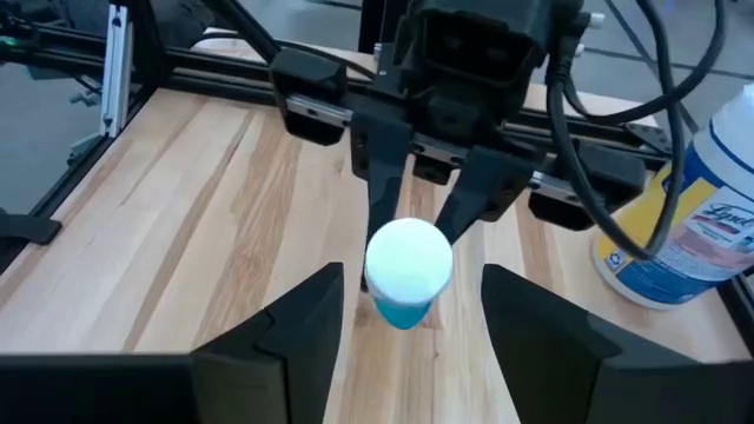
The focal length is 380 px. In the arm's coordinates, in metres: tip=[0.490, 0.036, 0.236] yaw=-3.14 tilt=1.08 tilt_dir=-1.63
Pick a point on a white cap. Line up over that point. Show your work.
White cap: at (408, 262)
Going straight down, the gripper lands at: (414, 278)
Error right in the picture: about -0.005 m
Error up in the picture: about -0.003 m
Picture right, in the arm's axes = (cos(yaw), sin(yaw)) = (cos(-3.14), sin(-3.14)) = (-1.000, -0.002)
Picture up, in the arm's axes = (-sin(yaw), cos(yaw)) = (0.002, -1.000)
Move = error right * picture right + error up * picture up = -0.005 * (-1.000, -0.002) + (-0.003) * (0.002, -1.000) = (0.005, 0.003) m
New position = tip + move = (0.490, 0.036) + (0.005, 0.003) = (0.495, 0.039) m
Distance to move = sqrt(0.005^2 + 0.003^2) = 0.006 m
Lined up already (within 0.02 m)? 0.006 < 0.02, so yes
